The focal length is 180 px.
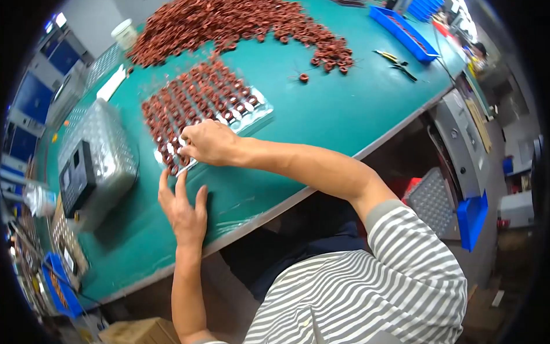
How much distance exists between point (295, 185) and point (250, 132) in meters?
0.151

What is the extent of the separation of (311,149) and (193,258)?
0.284 metres

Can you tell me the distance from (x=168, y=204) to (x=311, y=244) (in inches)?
15.45

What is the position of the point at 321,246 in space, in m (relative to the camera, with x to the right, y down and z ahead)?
(0.135, 0.215, 0.475)

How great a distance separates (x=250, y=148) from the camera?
0.280 metres

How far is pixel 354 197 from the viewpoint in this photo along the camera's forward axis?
0.910 feet

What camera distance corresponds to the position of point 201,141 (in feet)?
0.872

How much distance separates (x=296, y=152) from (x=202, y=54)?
0.420 metres

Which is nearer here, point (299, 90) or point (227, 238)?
point (227, 238)

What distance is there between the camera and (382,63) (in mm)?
469

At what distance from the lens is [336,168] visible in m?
0.271

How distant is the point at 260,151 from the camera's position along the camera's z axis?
27.6 cm

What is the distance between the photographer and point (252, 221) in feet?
1.131

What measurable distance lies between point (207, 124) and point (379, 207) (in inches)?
11.85

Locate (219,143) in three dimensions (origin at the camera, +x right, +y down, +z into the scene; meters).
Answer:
(-0.086, -0.044, 0.267)

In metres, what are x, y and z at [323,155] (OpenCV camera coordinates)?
(0.078, -0.026, 0.278)

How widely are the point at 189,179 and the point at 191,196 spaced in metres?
0.037

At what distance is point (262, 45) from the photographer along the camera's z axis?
0.458 meters

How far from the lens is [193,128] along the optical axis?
27.3 cm
